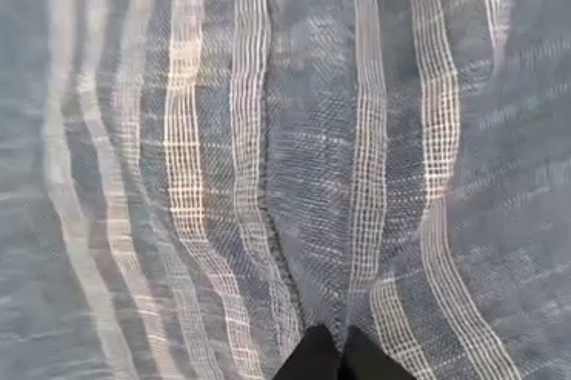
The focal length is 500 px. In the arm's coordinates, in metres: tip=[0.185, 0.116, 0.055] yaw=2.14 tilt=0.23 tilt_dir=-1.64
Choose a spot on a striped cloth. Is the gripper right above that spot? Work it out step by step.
Striped cloth: pixel (130, 177)
Where the gripper would land: (348, 287)
Gap right in the picture ≈ -0.070 m
Gap up in the picture ≈ 0.034 m
Picture right, in the arm's axes = (cos(yaw), sin(yaw)) = (cos(2.14), sin(2.14)) = (-0.539, 0.842)
Picture up, in the arm's axes = (-sin(yaw), cos(yaw)) = (-0.842, -0.539)
Move = gap right · picture right + gap up · picture up = -0.070 · (-0.539, 0.842) + 0.034 · (-0.842, -0.539) = (0.009, -0.077) m
Target = tip + move = (0.185, 0.116) + (0.009, -0.077) = (0.194, 0.039) m
Length of the move = √(0.009² + (-0.077)²) = 0.078 m
Lined up (within 0.02 m)? 0.078 ≥ 0.02, so no
